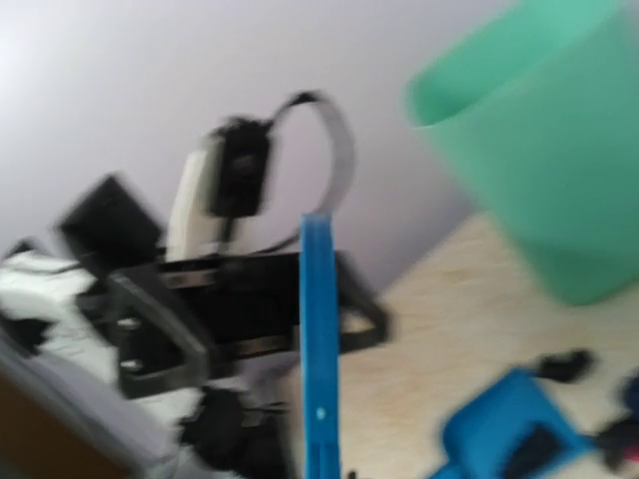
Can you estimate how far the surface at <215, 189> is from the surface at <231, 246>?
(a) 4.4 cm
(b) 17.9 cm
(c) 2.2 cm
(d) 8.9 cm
a

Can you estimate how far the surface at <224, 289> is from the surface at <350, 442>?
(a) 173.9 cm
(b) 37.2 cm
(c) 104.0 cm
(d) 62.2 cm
b

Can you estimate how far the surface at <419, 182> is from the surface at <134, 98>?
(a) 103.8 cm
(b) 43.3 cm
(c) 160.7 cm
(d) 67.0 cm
b

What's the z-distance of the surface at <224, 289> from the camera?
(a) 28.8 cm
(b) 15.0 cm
a

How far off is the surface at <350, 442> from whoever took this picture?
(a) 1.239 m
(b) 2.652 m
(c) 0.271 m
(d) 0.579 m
d

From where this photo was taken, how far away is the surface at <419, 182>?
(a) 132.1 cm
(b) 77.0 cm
b

